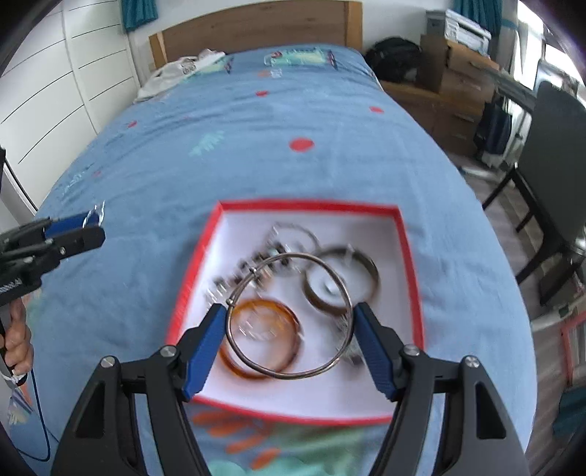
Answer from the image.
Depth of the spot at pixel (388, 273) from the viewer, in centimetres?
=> The camera is 21.1 cm from the spot at pixel (388, 273).
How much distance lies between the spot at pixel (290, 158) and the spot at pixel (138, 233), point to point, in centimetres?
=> They're about 26.2 cm apart.
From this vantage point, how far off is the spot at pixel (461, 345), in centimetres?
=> Around 15.3 cm.
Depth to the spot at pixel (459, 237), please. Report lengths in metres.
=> 0.231 m, roughly.
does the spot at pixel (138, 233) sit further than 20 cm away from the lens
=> yes
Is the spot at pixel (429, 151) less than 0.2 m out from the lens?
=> no
